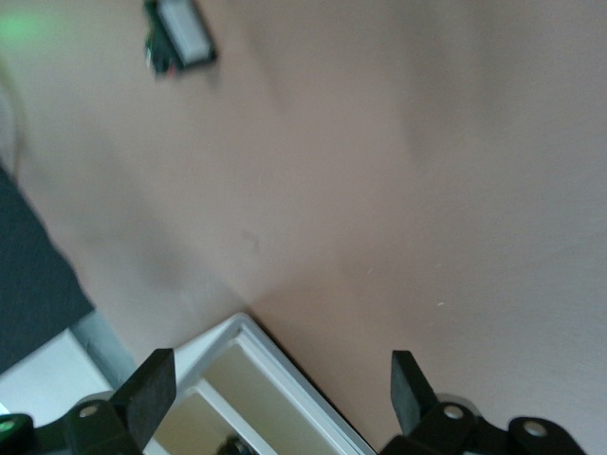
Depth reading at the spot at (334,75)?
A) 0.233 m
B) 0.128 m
A
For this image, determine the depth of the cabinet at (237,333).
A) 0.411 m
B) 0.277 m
A
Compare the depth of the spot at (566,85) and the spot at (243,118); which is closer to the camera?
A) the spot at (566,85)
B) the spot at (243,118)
A
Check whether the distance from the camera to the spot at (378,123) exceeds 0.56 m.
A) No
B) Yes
A
